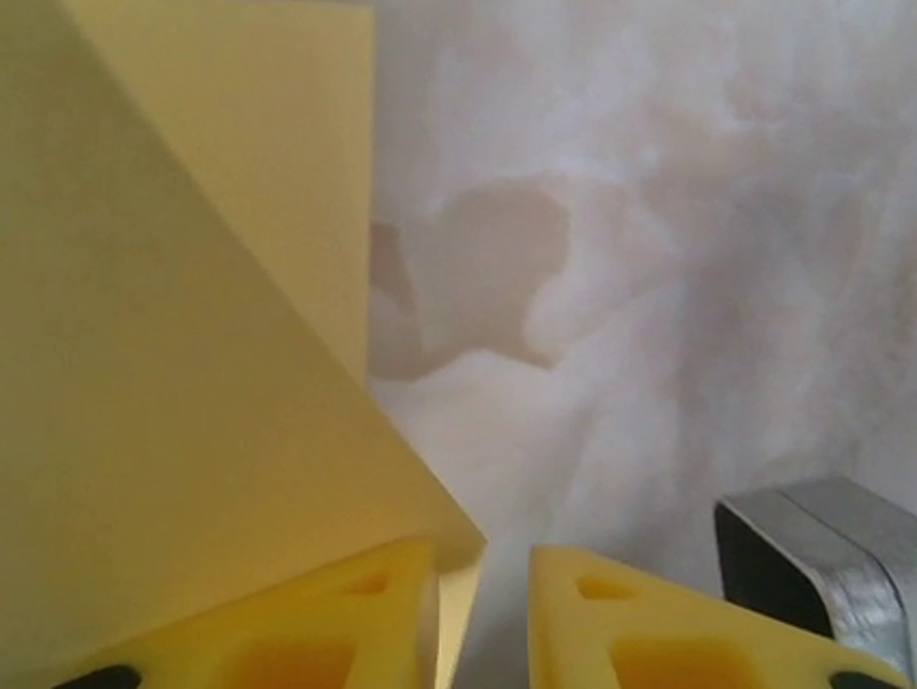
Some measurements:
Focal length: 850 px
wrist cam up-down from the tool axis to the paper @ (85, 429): 3 cm up.
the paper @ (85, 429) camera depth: 7 cm.
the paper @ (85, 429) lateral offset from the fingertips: 3 cm to the left.
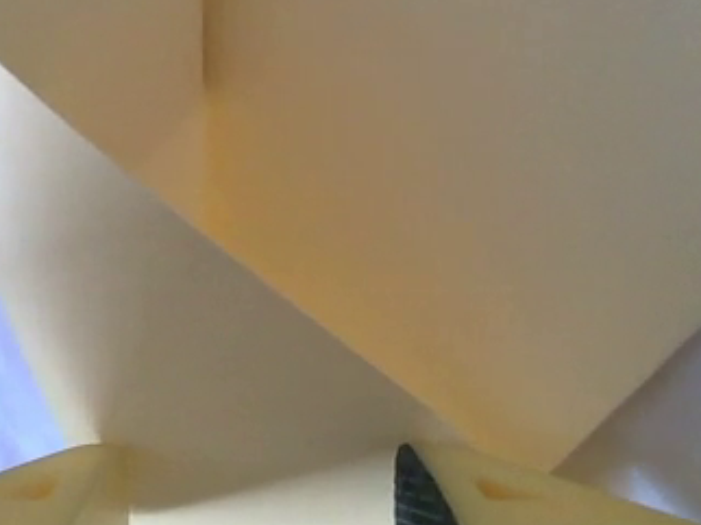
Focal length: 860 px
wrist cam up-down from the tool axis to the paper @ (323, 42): 4 cm up.
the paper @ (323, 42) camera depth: 11 cm.
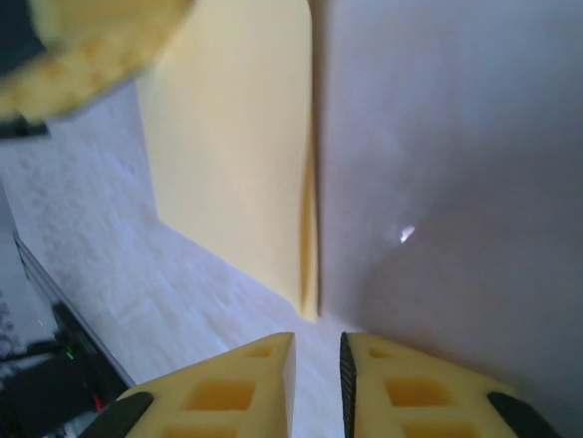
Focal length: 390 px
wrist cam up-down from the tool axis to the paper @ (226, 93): 5 cm up.
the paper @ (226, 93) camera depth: 11 cm.
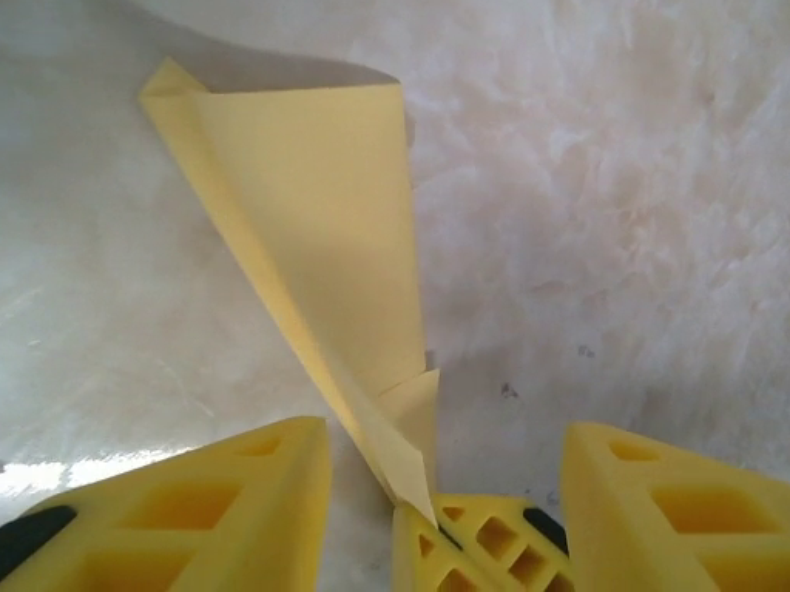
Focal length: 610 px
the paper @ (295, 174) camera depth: 18 cm.
